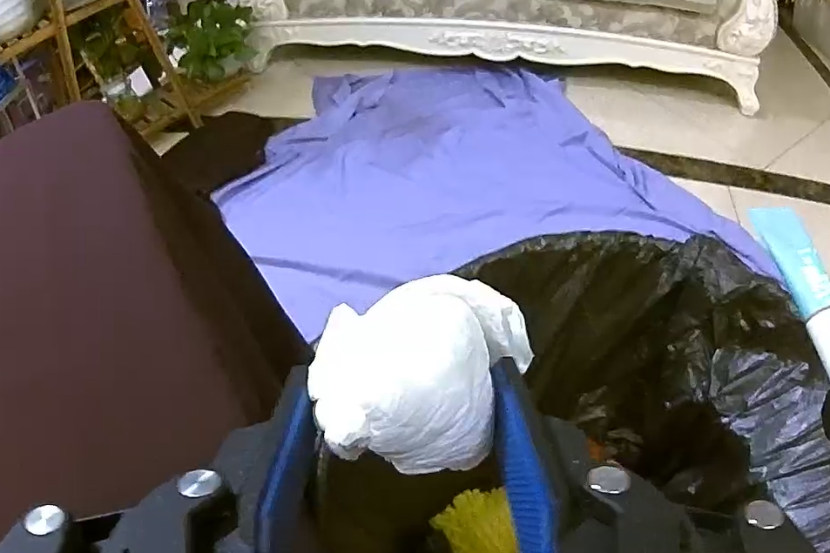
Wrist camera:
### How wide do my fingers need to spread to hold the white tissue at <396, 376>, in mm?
38 mm

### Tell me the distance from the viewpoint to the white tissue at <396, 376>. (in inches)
4.0 in

